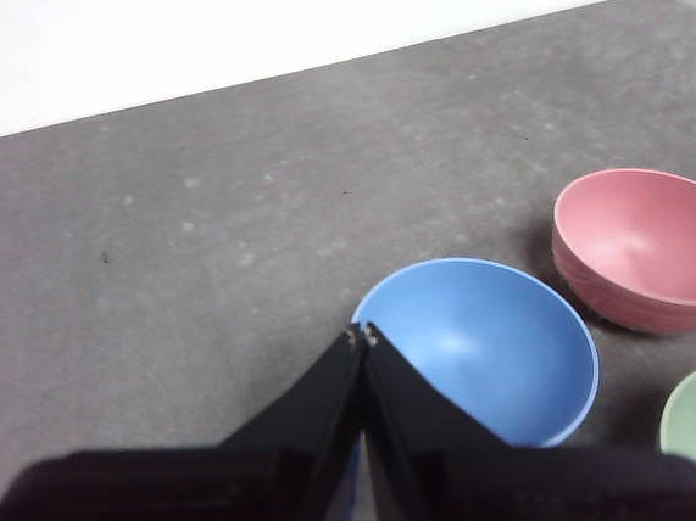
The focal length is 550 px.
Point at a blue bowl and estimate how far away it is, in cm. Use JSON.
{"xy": [491, 337], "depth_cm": 40.4}
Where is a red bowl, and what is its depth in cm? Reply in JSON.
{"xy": [649, 240], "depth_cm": 48.5}
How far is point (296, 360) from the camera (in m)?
0.42
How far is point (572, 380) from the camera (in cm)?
34.4
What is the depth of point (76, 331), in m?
0.45
